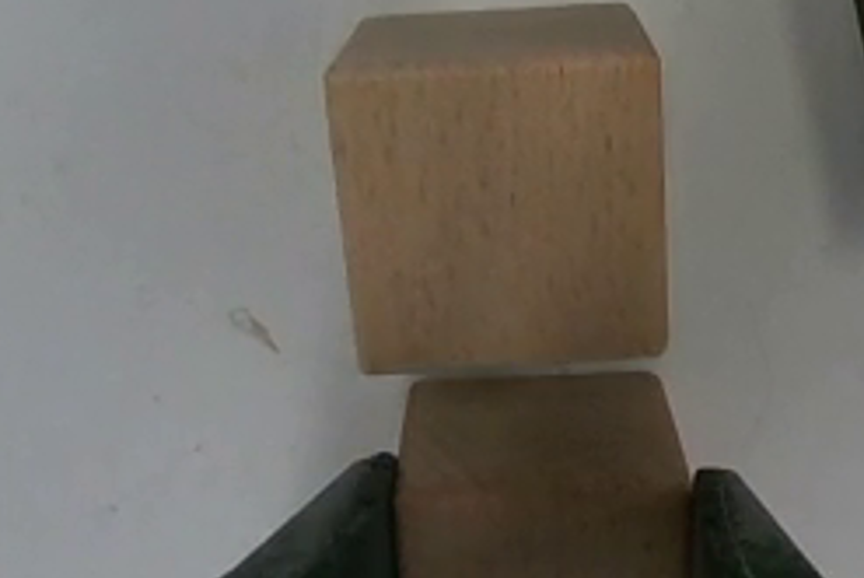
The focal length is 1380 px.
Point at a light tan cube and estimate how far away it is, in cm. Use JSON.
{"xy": [501, 183], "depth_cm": 12.4}
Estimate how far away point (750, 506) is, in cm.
12.9
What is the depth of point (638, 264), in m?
0.128
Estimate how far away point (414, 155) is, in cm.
12.3
